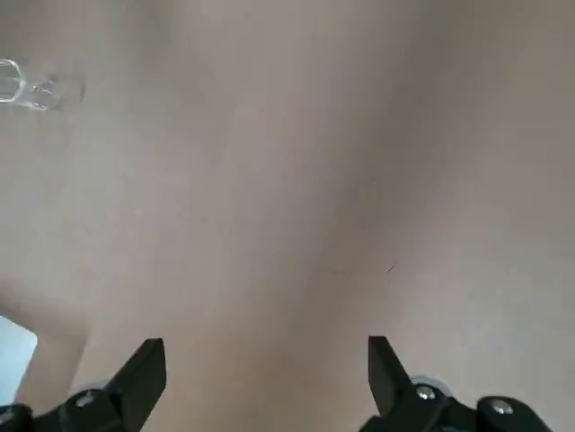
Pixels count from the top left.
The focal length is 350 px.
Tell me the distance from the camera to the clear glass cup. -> 18.9 inches
